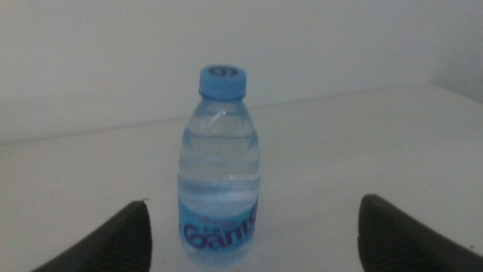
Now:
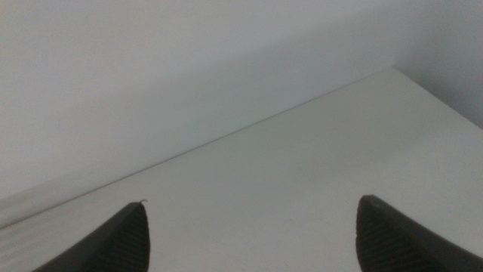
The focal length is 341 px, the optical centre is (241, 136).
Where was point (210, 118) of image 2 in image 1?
hidden
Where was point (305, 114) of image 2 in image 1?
[330, 105]
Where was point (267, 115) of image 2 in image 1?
[285, 97]
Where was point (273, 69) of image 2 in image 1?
[299, 28]
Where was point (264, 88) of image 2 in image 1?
[286, 52]
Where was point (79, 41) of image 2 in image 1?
out of view
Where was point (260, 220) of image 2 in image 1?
[268, 189]
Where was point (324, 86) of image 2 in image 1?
[354, 80]
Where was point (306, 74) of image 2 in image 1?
[335, 52]
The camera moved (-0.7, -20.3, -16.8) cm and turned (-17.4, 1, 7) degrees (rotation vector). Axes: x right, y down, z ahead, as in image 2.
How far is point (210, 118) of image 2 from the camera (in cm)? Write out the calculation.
Match in image 1: hidden, so can't triangulate
Depth by eye ≈ 62.7 cm
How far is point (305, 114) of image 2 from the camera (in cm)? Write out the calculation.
Match in image 1: (330, 105)
Lens distortion: small
Corrected for the turn = (330, 105) rotated by (17.4, -1, -7) degrees = (319, -17)
Disparity in y = -17 - 114 = -131 px
Pixels from centre = -17 - 136 = -153 px
Depth = (focal length · move down - pixels from centre · move ahead) / disparity = (341 · (-20.3) - (-153) · (-16.8)) / (-131) = (-6922.3 - 2570.4) / (-131) = -9492.7 / (-131) = 72.5 cm
